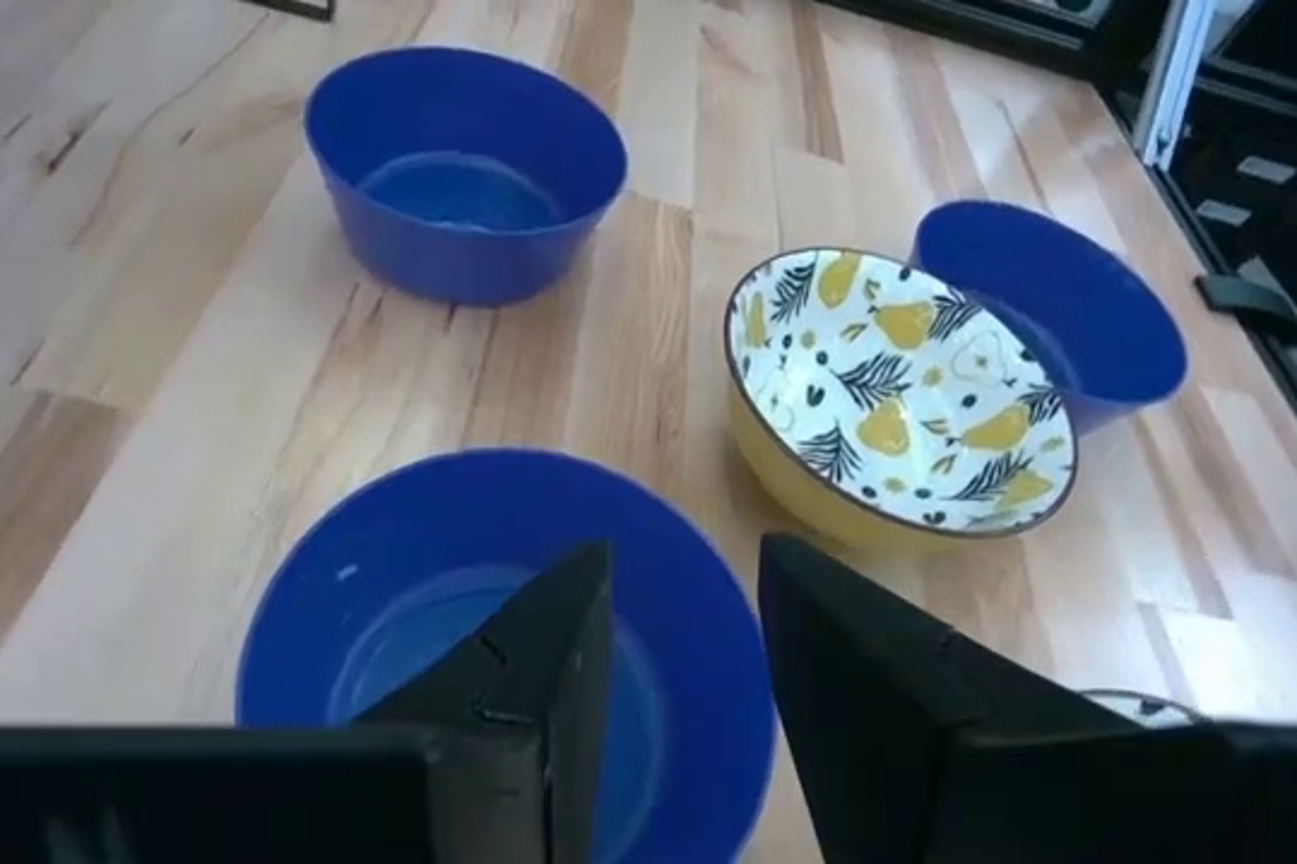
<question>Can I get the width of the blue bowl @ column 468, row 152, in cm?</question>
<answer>11.4 cm</answer>
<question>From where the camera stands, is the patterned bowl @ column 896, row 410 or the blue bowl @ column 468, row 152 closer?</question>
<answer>the patterned bowl</answer>
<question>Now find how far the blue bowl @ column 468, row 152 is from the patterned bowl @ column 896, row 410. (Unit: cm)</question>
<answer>21.9 cm</answer>
